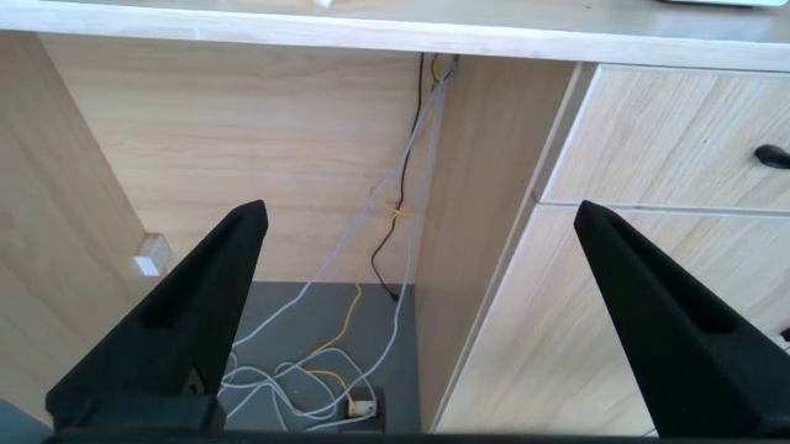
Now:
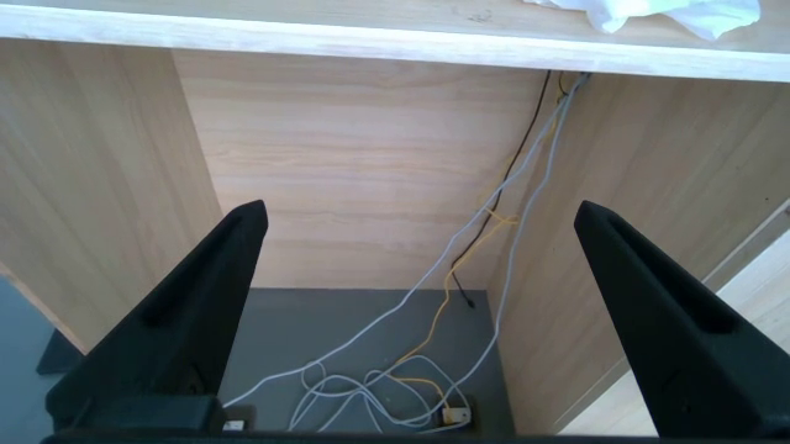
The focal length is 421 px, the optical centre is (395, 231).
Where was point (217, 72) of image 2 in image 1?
[92, 61]
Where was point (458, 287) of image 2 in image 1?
[379, 281]
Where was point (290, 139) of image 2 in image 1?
[181, 130]
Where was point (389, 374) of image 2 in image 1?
[300, 366]
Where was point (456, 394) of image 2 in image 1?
[363, 386]
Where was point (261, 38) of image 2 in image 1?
out of view
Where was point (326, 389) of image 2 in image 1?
[235, 380]
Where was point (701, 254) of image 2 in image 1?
[491, 239]
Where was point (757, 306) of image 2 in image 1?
[536, 292]
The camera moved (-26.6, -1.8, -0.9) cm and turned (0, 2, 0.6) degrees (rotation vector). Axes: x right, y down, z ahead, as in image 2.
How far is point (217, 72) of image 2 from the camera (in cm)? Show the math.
Same point in image 1: (92, 61)
Lens distortion: small
Corrected for the turn = (92, 61) rotated by (0, -2, -0.6) degrees = (67, 60)
Disparity in x = 67 - 217 = -150 px
Pixels from centre = 67 - 395 = -328 px
Depth = (focal length · move right - pixels from centre · move ahead) / disparity = (421 · (-26.6) - (-328) · (-0.9)) / (-150) = (-11198.6 - 295.2) / (-150) = -11493.8 / (-150) = 76.6 cm
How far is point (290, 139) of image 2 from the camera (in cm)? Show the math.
Same point in image 1: (181, 130)
Lens distortion: small
Corrected for the turn = (181, 130) rotated by (0, -2, -0.6) degrees = (161, 130)
Disparity in x = 161 - 290 = -129 px
Pixels from centre = 161 - 395 = -234 px
Depth = (focal length · move right - pixels from centre · move ahead) / disparity = (421 · (-26.6) - (-234) · (-0.9)) / (-129) = (-11198.6 - 210.6) / (-129) = -11409.2 / (-129) = 88.4 cm
